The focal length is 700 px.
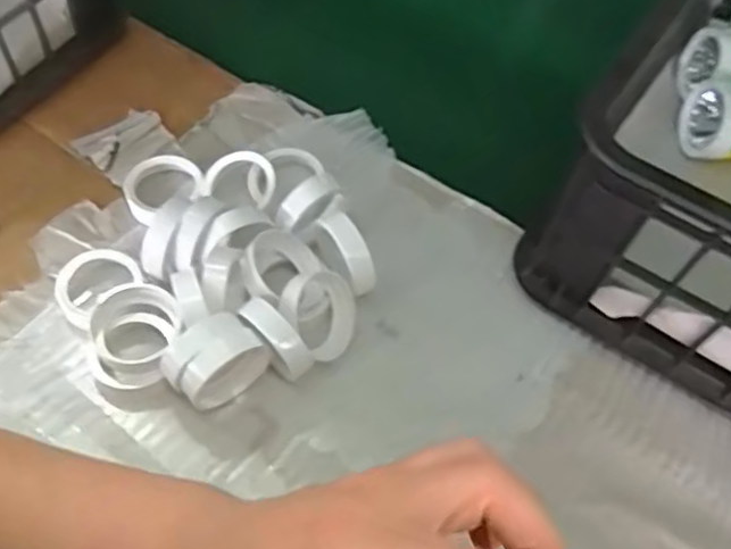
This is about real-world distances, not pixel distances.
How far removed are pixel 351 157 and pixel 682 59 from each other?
10.81 inches

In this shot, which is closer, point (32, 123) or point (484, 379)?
point (484, 379)

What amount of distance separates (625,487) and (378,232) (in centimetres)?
21.5

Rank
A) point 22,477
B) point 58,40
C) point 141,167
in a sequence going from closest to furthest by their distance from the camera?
point 22,477 → point 141,167 → point 58,40

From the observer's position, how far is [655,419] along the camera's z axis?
42.0 centimetres

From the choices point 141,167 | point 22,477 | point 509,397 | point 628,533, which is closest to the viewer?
point 22,477

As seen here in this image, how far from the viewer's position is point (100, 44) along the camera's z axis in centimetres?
56.2

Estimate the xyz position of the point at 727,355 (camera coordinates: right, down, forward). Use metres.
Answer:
(0.206, 0.047, 0.412)

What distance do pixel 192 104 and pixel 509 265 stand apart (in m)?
0.27

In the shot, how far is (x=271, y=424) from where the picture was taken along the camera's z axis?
405 mm

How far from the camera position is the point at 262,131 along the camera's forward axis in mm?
528

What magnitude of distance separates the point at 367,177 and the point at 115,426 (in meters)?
0.24

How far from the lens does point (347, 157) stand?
1.679 ft

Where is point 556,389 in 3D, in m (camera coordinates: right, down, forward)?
(0.114, 0.069, 0.426)

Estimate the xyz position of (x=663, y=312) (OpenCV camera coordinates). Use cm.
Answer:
(17.3, 2.2, 41.9)

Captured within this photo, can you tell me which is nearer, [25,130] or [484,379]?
[484,379]

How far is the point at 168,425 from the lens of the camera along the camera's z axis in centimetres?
39.2

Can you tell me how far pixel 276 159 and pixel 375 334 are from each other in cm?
14.6

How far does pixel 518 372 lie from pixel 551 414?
0.103ft

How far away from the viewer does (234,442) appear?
1.297ft

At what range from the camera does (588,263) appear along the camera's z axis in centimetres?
42.3

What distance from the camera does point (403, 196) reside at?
1.635 ft

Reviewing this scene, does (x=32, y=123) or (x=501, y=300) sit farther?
(x=32, y=123)
